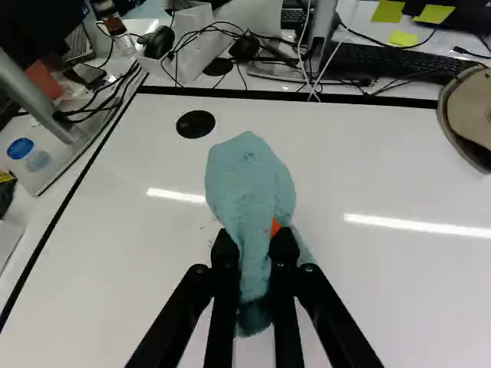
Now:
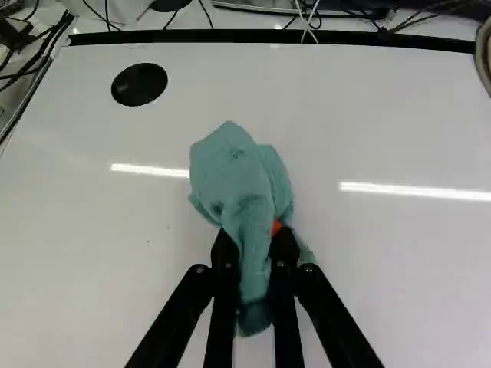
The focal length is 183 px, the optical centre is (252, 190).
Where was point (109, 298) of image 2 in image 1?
[175, 264]
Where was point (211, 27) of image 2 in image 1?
[246, 88]
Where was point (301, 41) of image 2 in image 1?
[308, 100]
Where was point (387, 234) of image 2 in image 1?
[370, 231]
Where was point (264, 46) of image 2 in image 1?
[282, 102]
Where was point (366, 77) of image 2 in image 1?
[354, 126]
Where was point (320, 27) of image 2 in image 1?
[321, 92]
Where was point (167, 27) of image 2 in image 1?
[216, 86]
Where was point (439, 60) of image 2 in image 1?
[408, 115]
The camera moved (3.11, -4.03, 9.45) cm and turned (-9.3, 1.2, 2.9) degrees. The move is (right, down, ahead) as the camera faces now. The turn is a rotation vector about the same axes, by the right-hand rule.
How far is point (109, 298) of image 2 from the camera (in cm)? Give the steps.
Match in image 1: (175, 264)
Lens distortion: small
Without the rotation = (175, 264) rotated by (9.3, -1.2, -2.9) degrees = (178, 235)
Parallax in x = 178 - 109 = 69 px
Pixels from centre = 178 - 252 = -74 px
Depth = (focal length · move right - pixels from centre · move ahead) / parallax = (183 · 3.11 - (-74) · 9.45) / 69 = (569.13 - (-699.3)) / 69 = 1268.43 / 69 = 18.4 cm
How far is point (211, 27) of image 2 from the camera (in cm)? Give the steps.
Match in image 1: (246, 88)
Lens distortion: small
Without the rotation = (246, 88) rotated by (9.3, -1.2, -2.9) degrees = (235, 45)
Parallax in x = 235 - 211 = 24 px
Pixels from centre = 235 - 252 = -17 px
Depth = (focal length · move right - pixels from centre · move ahead) / parallax = (183 · 3.11 - (-17) · 9.45) / 24 = (569.13 - (-160.65)) / 24 = 729.78 / 24 = 30.4 cm
